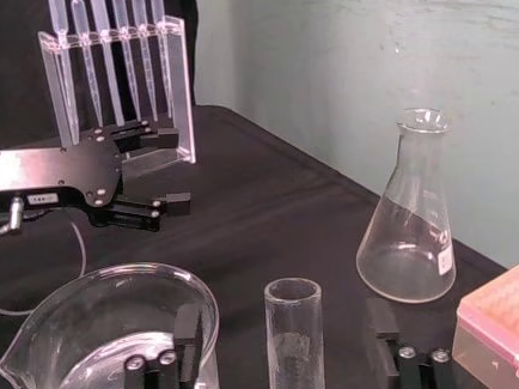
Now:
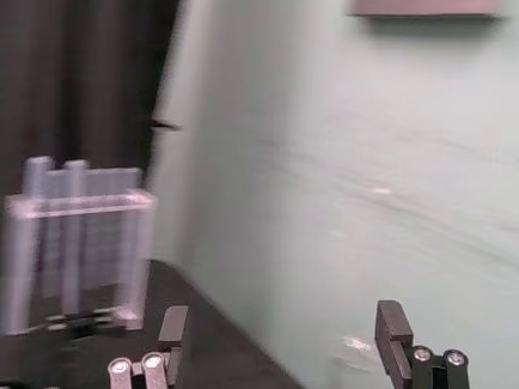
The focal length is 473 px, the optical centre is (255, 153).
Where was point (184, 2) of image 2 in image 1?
out of view
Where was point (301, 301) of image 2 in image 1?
[362, 134]
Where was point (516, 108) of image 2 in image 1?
out of view
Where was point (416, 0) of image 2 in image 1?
out of view
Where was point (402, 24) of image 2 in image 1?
out of view
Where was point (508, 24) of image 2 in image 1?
out of view
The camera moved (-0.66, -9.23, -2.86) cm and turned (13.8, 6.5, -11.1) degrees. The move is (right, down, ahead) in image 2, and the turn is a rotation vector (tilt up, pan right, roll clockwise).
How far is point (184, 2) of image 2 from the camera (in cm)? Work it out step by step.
In image 1: out of view, so can't triangulate
Depth by eye ≈ 110.4 cm
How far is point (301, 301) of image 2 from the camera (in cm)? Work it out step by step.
In image 1: (362, 134)
Lens distortion: small
With the camera's turn undone = (362, 134) rotated by (-13.8, -6.5, 11.1) degrees = (299, 264)
Disparity in y = 264 - 301 = -37 px
Pixels from centre = 264 - 153 = 111 px
Depth = (focal length × move down - pixels from centre × move ahead) / disparity = (473 × (-9.23) - 111 × (-2.86)) / (-37) = (-4365.79 - (-317.46)) / (-37) = -4048.33 / (-37) = 109.4 cm
